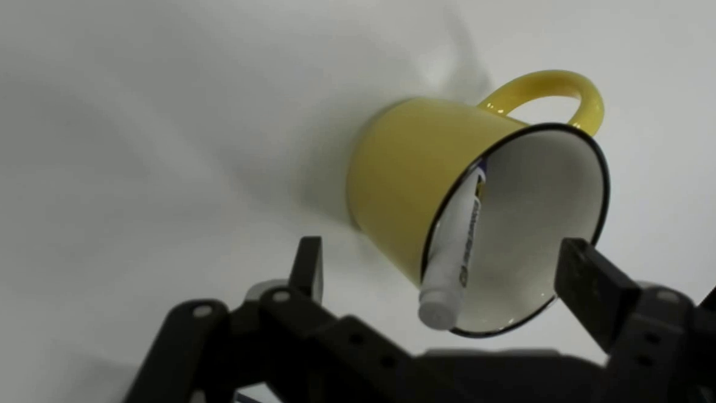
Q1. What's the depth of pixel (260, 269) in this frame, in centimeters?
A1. 23.8 cm

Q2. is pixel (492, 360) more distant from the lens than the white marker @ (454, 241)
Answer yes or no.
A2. no

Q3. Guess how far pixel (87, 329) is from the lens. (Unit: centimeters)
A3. 21.1 cm

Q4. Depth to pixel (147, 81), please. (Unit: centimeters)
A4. 18.0 cm

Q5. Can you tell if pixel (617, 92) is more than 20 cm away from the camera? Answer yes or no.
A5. yes

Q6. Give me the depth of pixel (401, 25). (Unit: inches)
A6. 8.5 in

